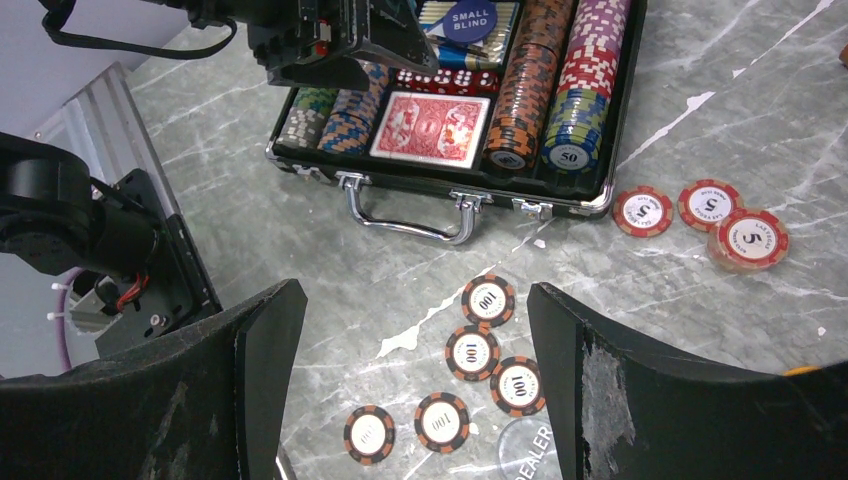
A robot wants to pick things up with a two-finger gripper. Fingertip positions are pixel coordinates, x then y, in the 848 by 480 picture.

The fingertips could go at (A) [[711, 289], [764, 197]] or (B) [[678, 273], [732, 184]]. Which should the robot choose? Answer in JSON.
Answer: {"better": "A", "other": "slips"}

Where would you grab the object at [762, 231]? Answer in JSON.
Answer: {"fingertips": [[703, 213], [784, 278]]}

